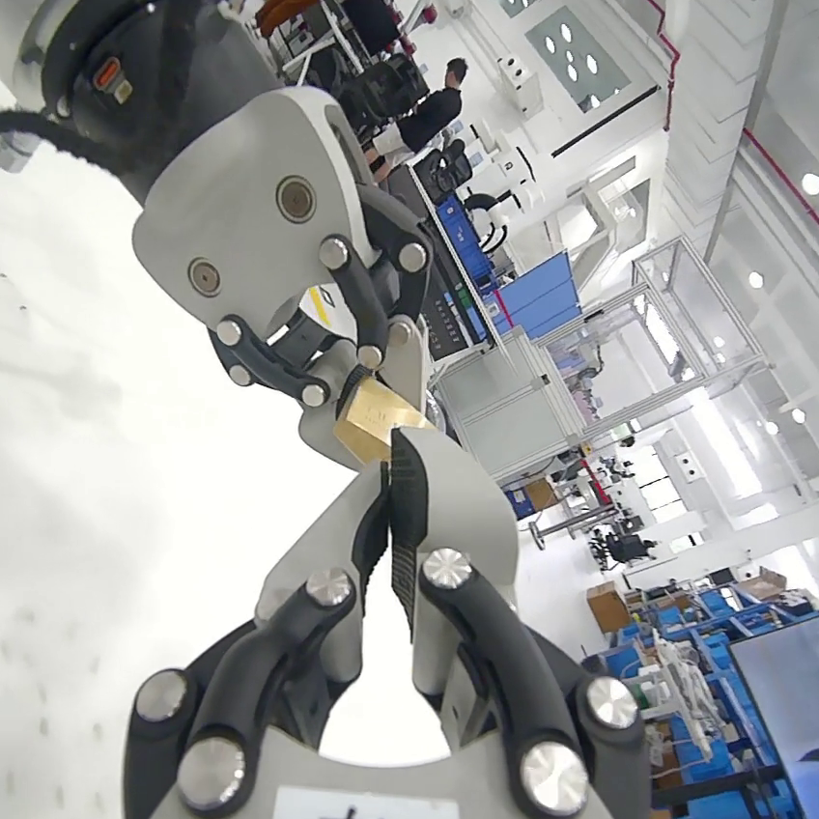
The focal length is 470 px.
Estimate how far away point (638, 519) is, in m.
5.89
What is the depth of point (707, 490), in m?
5.76
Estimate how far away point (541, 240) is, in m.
6.28
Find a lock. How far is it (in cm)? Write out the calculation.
Pixel: (373, 424)
Opposite edges: (355, 456), (402, 397)
Apparent size = √((402 - 355)² + (456 - 397)²) = 75 px
True size ≈ 2.6 cm
Distance = focal length · true size / apparent size = 470 · 2.6 / 75 = 16.3 cm
